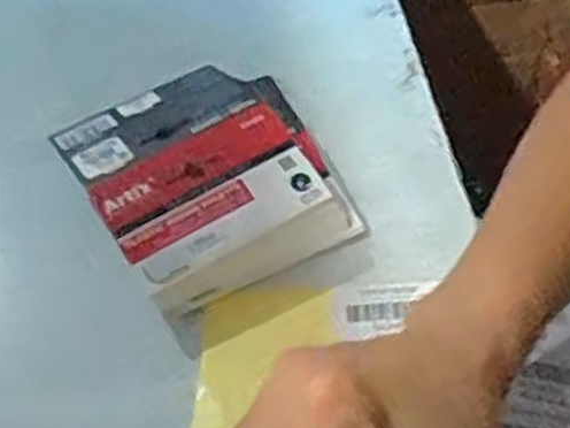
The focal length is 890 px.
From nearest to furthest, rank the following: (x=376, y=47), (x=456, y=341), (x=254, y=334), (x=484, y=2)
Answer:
1. (x=456, y=341)
2. (x=254, y=334)
3. (x=376, y=47)
4. (x=484, y=2)

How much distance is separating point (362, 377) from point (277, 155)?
0.197 meters

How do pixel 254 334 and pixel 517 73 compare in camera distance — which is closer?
pixel 254 334

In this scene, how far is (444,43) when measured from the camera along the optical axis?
988mm

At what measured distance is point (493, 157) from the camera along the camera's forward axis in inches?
41.35

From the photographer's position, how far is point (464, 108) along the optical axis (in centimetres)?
102.3

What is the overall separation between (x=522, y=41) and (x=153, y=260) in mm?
711

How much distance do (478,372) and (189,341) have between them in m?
0.166

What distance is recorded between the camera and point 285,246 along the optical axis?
1.426ft

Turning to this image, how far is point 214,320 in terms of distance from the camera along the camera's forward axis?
0.420m

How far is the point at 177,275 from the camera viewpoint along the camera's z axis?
1.364ft

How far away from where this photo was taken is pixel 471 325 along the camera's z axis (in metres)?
0.307

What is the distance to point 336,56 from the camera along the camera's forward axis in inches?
22.57

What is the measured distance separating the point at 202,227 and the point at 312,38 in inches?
8.52

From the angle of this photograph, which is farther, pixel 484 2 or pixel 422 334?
pixel 484 2

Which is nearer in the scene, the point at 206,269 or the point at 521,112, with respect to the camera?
the point at 206,269

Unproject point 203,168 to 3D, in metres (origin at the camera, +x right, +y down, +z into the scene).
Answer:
(-0.040, -0.022, 0.442)

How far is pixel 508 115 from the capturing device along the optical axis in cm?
103.3

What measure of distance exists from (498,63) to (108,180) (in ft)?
2.225

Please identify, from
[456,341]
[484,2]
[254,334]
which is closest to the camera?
[456,341]

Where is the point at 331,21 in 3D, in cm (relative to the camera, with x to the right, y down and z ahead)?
(3.1, -12.8, 59.2)

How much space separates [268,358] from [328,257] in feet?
0.205

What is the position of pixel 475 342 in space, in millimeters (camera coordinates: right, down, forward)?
(65, 44, 300)
